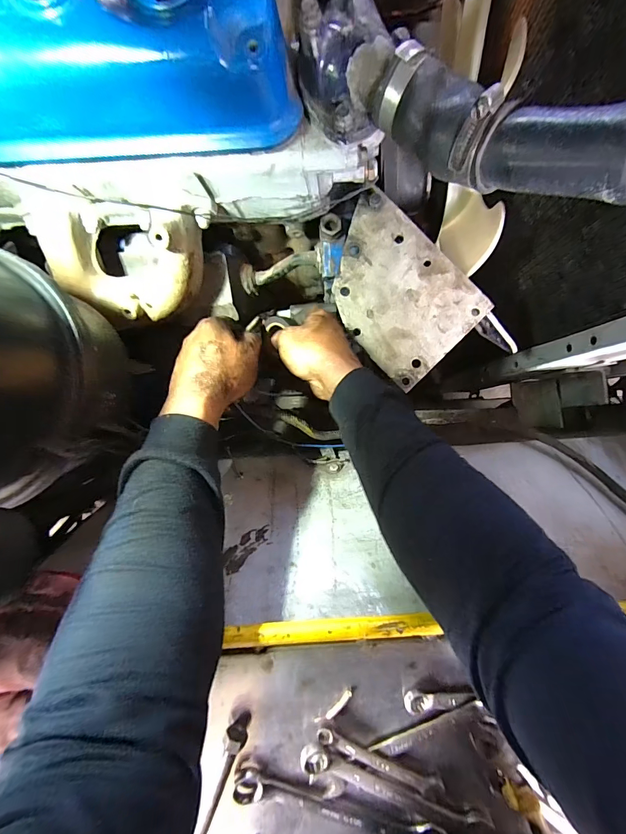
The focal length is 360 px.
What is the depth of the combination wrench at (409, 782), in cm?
29.5
